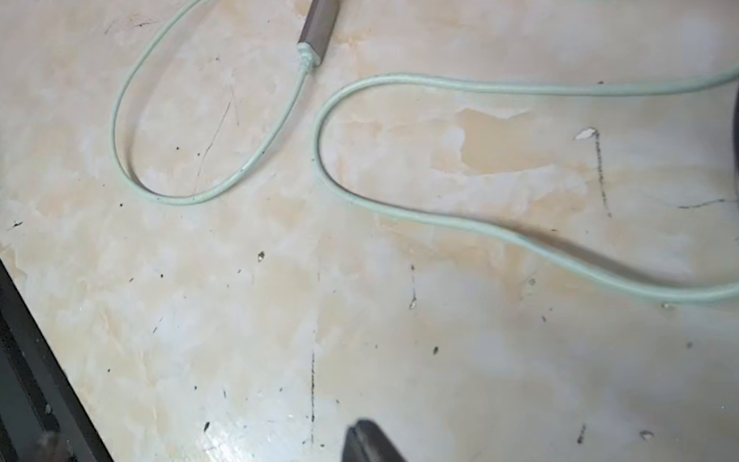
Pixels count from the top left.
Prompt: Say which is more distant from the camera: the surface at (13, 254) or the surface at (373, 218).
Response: surface at (13, 254)

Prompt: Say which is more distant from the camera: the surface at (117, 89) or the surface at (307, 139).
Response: surface at (117, 89)

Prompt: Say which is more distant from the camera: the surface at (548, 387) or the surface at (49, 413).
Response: surface at (49, 413)

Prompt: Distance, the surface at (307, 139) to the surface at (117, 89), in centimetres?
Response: 16.8

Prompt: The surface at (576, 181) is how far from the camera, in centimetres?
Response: 23.7

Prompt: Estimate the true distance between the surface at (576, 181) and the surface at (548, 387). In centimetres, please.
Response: 7.3

